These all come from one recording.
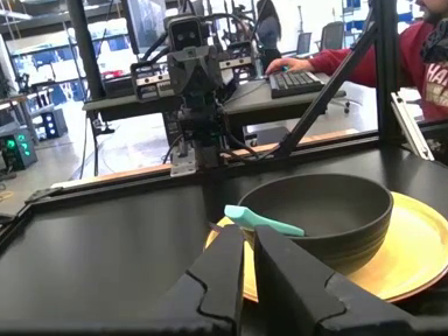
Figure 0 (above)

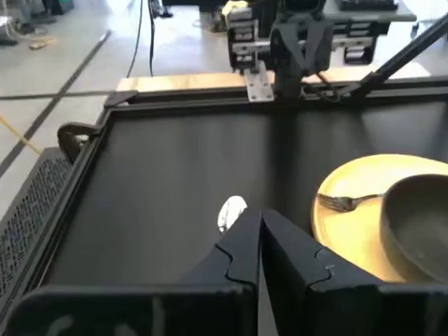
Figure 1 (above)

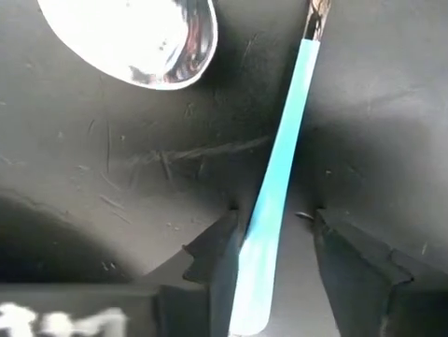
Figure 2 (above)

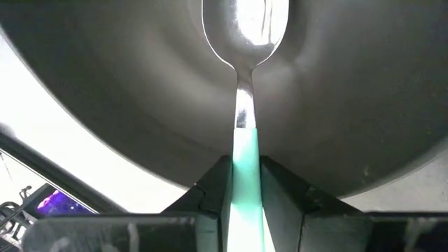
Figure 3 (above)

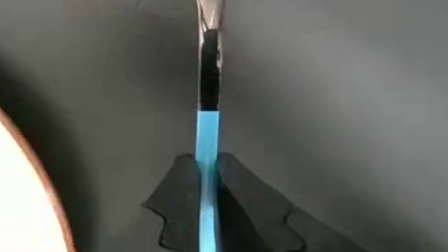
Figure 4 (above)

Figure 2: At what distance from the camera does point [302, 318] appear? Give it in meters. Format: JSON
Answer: {"estimate_m": 0.102}
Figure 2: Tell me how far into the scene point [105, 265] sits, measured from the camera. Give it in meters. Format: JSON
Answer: {"estimate_m": 0.099}
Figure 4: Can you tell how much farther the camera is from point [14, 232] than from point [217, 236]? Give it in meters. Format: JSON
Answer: {"estimate_m": 0.085}
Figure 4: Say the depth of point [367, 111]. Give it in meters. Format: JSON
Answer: {"estimate_m": 0.197}
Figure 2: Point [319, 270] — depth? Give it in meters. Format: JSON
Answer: {"estimate_m": 0.097}
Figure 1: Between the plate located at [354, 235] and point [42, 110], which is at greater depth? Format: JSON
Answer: {"estimate": "point [42, 110]"}
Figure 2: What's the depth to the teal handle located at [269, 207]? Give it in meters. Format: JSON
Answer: {"estimate_m": 0.086}
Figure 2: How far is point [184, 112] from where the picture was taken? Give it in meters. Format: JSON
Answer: {"estimate_m": 0.080}
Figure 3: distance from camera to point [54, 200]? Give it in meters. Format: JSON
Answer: {"estimate_m": 1.809}
